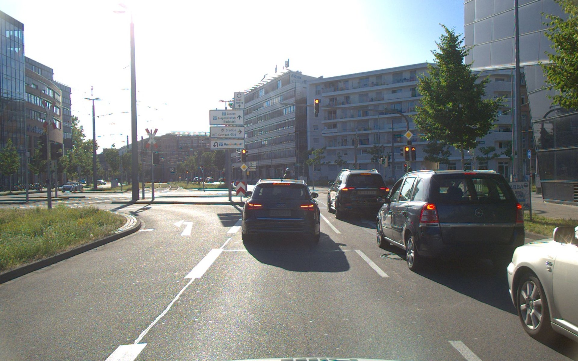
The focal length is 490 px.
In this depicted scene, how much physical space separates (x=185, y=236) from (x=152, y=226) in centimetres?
369

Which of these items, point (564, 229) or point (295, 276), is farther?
point (295, 276)

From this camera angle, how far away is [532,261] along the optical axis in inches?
184

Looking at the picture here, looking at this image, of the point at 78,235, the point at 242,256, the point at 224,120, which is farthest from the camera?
the point at 224,120

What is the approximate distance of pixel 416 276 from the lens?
750 centimetres

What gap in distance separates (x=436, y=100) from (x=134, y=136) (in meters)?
20.9

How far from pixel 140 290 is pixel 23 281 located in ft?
7.87

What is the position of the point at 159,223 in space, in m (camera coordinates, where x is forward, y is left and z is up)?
(16.88, 4.67, -1.53)

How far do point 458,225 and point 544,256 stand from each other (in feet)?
9.37

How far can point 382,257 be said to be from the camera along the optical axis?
9251 mm

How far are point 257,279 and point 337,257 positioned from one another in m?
2.49

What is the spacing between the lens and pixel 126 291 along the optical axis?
673 cm

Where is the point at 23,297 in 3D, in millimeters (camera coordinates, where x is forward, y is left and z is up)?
(6572, 3649, -1541)

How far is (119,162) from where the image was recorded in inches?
3076

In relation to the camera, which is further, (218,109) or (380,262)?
(218,109)

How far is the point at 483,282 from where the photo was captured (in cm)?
704

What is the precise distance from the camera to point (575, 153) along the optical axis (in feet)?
65.6

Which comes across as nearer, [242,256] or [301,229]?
[242,256]

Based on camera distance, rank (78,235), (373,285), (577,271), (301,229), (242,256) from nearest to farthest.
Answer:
(577,271)
(373,285)
(242,256)
(301,229)
(78,235)

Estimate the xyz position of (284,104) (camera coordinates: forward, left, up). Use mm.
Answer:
(29736, 594, 4257)

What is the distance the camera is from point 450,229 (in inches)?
293

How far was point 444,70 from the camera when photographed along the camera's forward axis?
65.4 feet

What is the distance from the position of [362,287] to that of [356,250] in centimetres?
339
